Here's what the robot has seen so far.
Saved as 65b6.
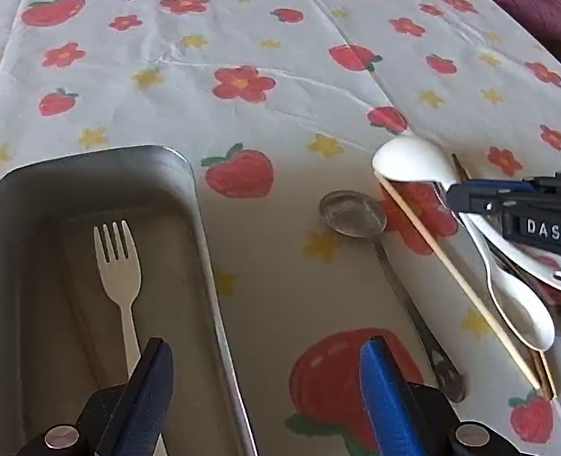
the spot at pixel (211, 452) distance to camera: 21.3 cm
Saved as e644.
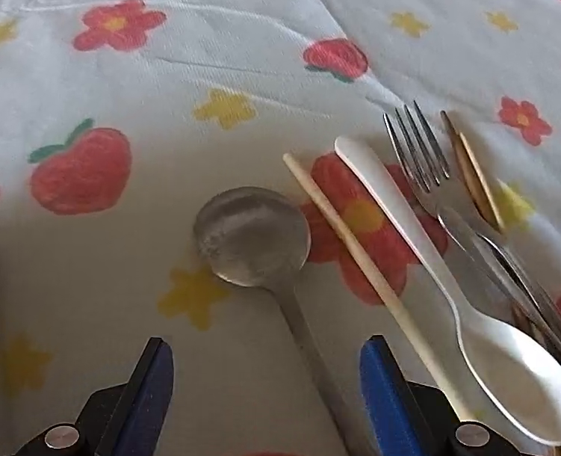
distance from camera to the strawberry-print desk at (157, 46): 23.3 cm
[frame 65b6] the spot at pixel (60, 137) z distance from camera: 33.0 cm
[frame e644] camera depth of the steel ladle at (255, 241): 17.9 cm
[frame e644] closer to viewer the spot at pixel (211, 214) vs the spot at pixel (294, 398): The spot at pixel (294, 398)
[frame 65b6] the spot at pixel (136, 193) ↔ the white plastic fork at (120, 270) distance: 5.1 cm
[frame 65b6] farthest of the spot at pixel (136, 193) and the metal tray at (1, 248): The spot at pixel (136, 193)
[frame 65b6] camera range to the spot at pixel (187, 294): 26.4 cm
